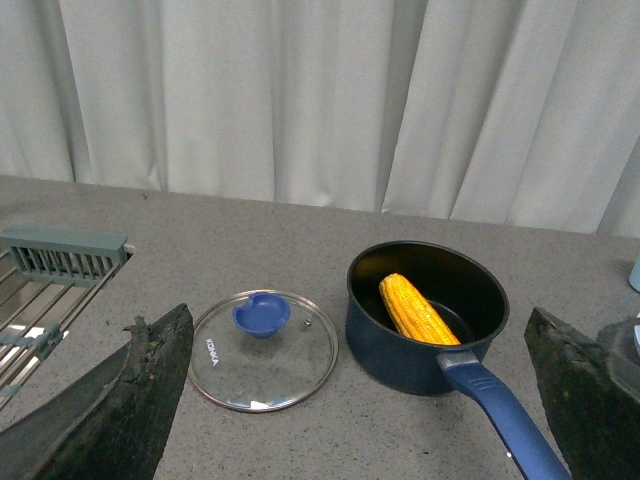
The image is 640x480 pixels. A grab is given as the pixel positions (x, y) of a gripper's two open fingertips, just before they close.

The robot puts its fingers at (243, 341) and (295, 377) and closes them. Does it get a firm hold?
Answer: No

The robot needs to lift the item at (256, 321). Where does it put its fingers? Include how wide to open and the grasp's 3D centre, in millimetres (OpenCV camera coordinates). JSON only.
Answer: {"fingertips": [[224, 335], [298, 331]], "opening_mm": 81, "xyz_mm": [-63, 96, 440]}

